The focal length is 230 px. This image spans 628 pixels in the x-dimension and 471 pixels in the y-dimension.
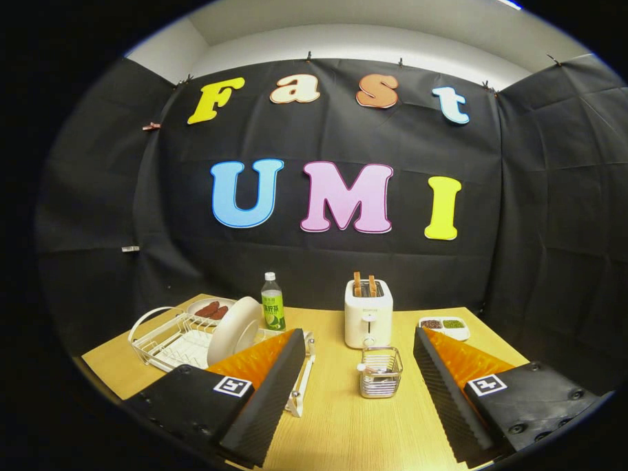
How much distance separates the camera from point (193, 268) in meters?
0.962

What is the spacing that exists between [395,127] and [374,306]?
2.723ft

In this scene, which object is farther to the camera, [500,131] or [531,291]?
[500,131]

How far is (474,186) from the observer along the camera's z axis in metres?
0.805

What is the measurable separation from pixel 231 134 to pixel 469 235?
3.866 feet

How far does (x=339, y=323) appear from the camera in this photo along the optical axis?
0.701 metres

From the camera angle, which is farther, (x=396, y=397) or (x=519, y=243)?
(x=519, y=243)

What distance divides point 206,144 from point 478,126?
132.5 centimetres

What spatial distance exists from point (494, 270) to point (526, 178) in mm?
544

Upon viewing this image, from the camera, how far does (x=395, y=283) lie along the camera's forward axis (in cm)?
84.4

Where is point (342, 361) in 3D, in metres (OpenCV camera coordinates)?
(0.053, 0.358, 0.479)

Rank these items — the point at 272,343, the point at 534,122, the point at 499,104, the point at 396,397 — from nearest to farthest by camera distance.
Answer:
the point at 272,343 → the point at 396,397 → the point at 534,122 → the point at 499,104

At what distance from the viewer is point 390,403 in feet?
0.981

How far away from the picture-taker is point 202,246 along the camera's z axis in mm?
927

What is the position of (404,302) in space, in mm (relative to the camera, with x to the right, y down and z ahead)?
(367, 325, 847)

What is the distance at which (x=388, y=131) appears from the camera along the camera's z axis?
0.827 metres

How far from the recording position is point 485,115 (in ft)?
2.528

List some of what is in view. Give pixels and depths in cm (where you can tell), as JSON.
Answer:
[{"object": "white toaster", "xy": [368, 312], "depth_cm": 49.5}, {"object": "wire dish rack", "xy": [160, 344]}, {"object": "pale wood-grain bench", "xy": [344, 431]}, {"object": "small wire basket", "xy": [380, 372]}, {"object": "green-labelled bottle", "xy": [273, 301], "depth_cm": 60.4}]
